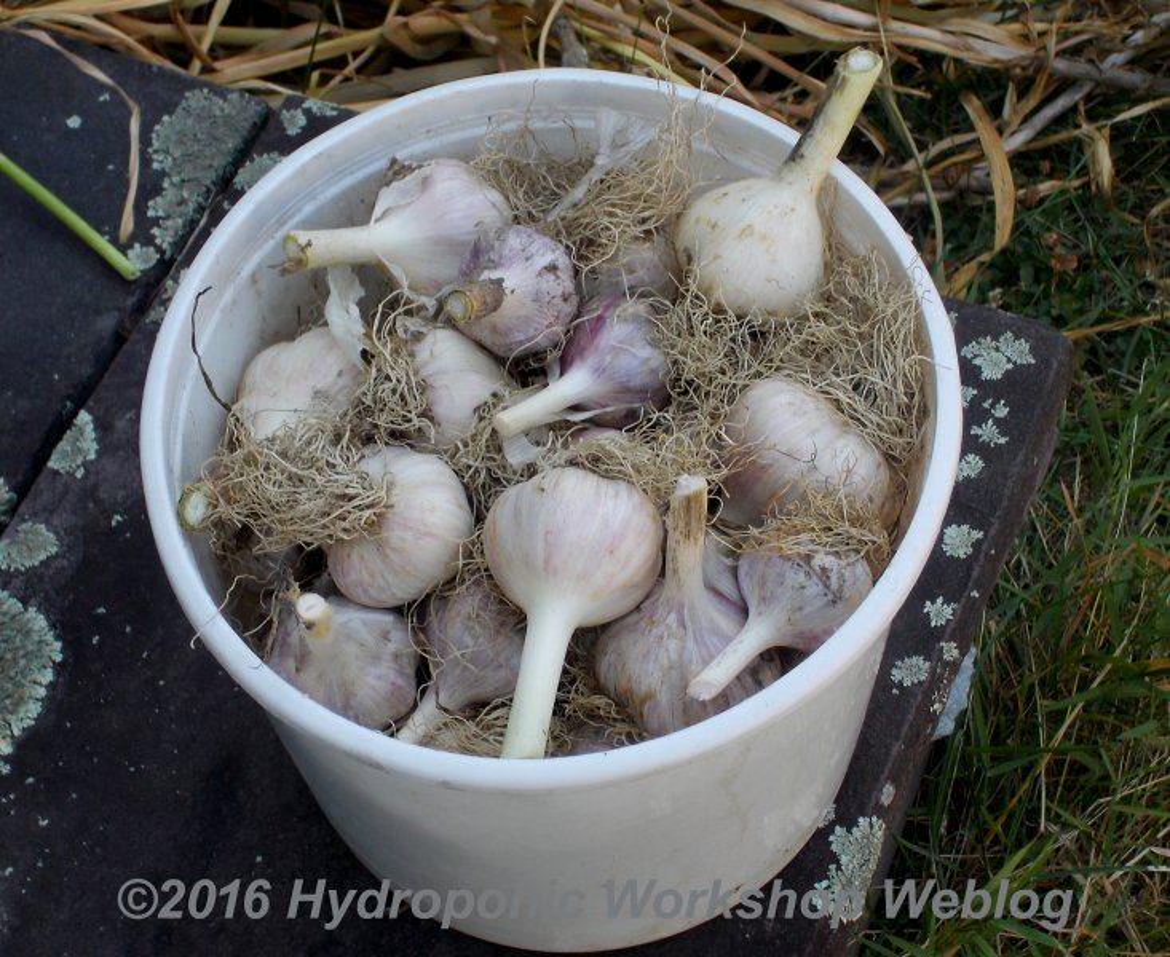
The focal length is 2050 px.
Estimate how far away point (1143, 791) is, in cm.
81.3
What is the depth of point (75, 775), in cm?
74.9
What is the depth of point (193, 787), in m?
0.747
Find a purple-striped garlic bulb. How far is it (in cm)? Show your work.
Pixel: (677, 632)
Edge pixels: (658, 734), (703, 479)
Size in the image = sqrt((703 - 658)^2 + (734 - 479)^2) = 259 px
Physical size ≈ 7.7 cm
Depth = focal length * physical size / size in the image = 2050 * 7.7 / 259 = 60.9 cm
